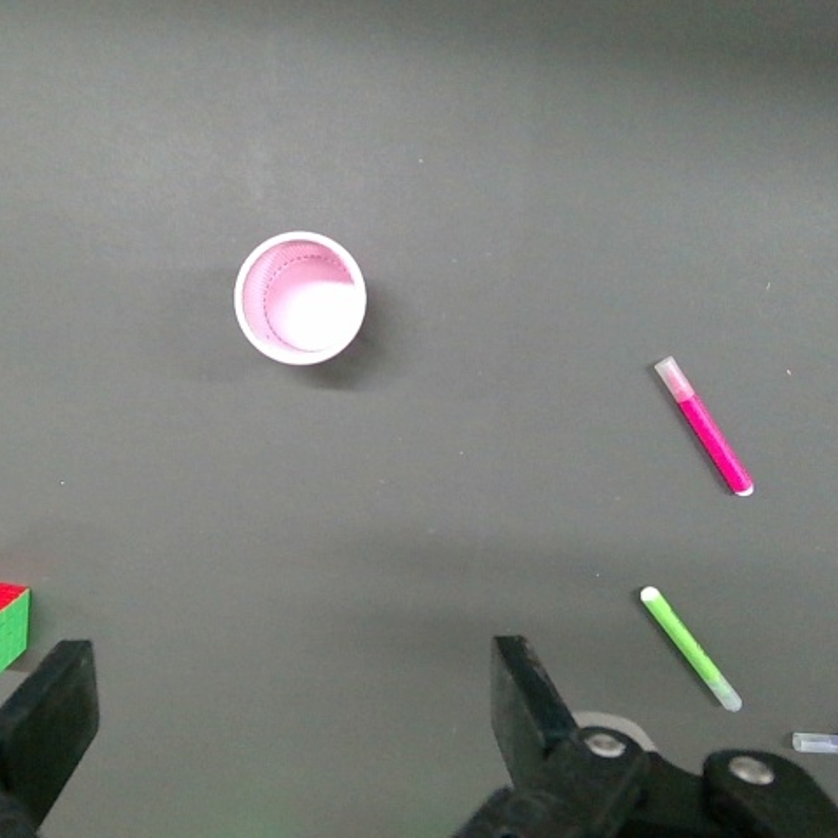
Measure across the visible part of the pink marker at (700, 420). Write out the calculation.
Actual span ~ 13.3 cm
Edge pixels: (662, 359), (747, 495)
Span in the image = sqrt((747 - 662)**2 + (495 - 359)**2) = 160 px
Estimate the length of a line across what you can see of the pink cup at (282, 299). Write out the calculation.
Actual span ~ 9.2 cm
Edge pixels: (234, 299), (367, 299)
Span in the image = 367 - 234 = 133 px
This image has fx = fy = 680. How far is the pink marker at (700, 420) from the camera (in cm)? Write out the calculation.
Distance = focal length * actual span / span in the image = 680 * 13.3 / 160 = 56.5 cm
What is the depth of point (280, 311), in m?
0.554
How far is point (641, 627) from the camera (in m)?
0.582
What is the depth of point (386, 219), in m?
0.548
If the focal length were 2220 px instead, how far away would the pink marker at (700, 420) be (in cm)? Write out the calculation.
Distance = focal length * actual span / span in the image = 2220 * 13.3 / 160 = 184.5 cm
